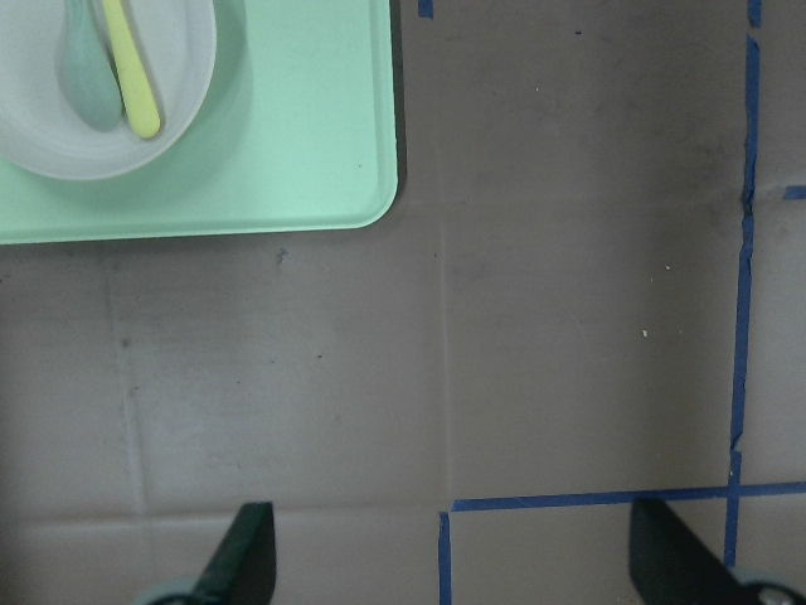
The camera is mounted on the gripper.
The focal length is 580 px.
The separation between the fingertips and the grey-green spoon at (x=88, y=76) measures 41.1 centimeters.
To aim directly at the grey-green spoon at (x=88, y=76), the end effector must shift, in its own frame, up.
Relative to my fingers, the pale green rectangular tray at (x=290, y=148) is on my left.
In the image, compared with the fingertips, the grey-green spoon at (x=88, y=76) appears higher.
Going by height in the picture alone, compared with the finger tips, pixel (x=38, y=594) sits lower.
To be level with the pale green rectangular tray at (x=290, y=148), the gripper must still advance 28.3 centimeters.
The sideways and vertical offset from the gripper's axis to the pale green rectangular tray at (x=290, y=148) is 9.8 centimeters to the left and 14.6 centimeters up.
